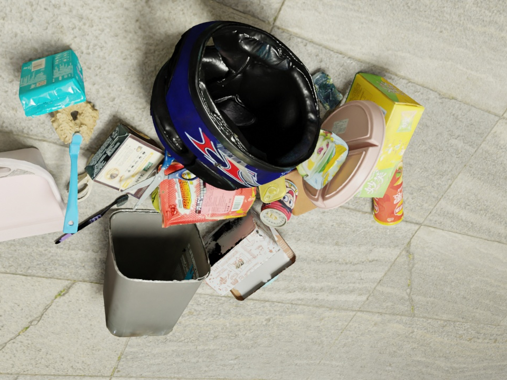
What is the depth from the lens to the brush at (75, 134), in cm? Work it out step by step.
Opposite edges: (87, 101), (62, 231)
Actual size across the line of sight: about 23.6 cm
Size in the image = sqrt((87 - 62)^2 + (231 - 101)^2) = 132 px
Focal length: about 480 px
Depth = focal length * actual size / size in the image = 480 * 23.6 / 132 = 85.8 cm
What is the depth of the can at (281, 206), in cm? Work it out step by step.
Opposite edges: (297, 187), (264, 223)
Actual size across the line of sight: about 10.7 cm
Size in the image = sqrt((297 - 264)^2 + (223 - 187)^2) = 49 px
Depth = focal length * actual size / size in the image = 480 * 10.7 / 49 = 104.8 cm
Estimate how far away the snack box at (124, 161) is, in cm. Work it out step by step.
Opposite edges: (147, 135), (106, 186)
Actual size across the line of sight: about 12.3 cm
Size in the image = sqrt((147 - 106)^2 + (186 - 135)^2) = 65 px
Depth = focal length * actual size / size in the image = 480 * 12.3 / 65 = 90.8 cm
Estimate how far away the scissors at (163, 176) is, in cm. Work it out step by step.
Opposite edges: (132, 209), (195, 176)
Actual size across the line of sight: about 13.4 cm
Size in the image = sqrt((195 - 132)^2 + (209 - 176)^2) = 71 px
Depth = focal length * actual size / size in the image = 480 * 13.4 / 71 = 90.6 cm
